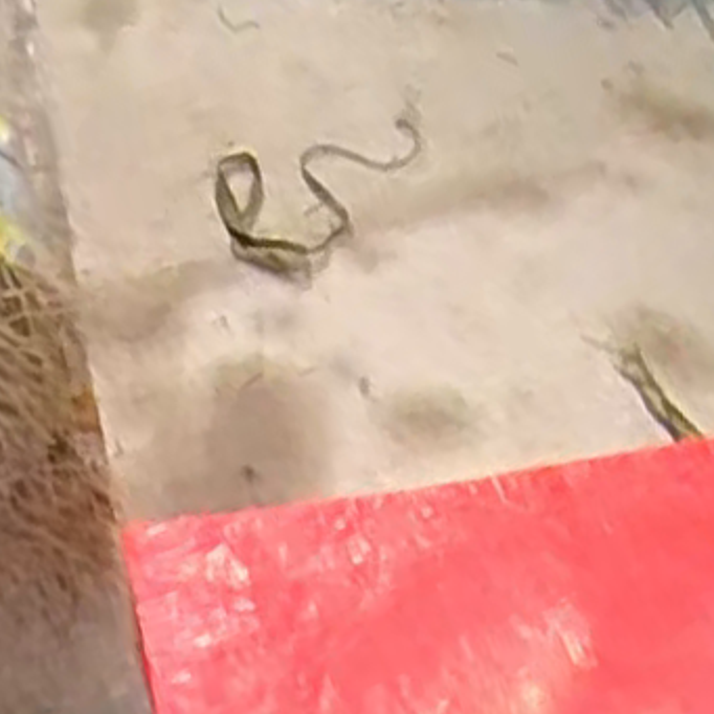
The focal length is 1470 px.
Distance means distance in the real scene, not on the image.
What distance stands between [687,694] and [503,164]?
437mm

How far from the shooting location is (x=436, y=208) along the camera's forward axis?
1.037 meters

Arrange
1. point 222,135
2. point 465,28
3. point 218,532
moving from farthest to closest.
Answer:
point 465,28, point 222,135, point 218,532

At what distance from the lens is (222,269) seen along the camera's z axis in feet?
3.170

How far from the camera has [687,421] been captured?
0.898 metres

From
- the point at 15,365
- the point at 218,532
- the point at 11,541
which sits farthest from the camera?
the point at 218,532

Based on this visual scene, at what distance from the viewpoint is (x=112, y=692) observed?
0.738m

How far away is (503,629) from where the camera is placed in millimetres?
784

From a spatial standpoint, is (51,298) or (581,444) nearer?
(51,298)

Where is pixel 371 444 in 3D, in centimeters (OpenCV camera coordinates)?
(0.8, 5.2, 88.6)

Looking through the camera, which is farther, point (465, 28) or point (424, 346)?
point (465, 28)

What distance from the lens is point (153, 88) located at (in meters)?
1.081

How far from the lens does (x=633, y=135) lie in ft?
3.585

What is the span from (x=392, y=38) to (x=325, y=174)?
0.182 metres

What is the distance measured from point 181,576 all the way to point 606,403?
0.946 ft

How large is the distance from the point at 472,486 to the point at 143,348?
8.68 inches

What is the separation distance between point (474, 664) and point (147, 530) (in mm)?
187

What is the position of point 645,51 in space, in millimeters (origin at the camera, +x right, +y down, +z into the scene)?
(226, -240, 1152)

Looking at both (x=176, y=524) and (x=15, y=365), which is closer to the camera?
(x=15, y=365)

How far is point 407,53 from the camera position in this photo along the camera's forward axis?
1.143 meters

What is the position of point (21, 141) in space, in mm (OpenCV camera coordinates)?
(-197, -127, 852)

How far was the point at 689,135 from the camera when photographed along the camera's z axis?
43.22 inches

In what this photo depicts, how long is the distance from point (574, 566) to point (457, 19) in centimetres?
53.4
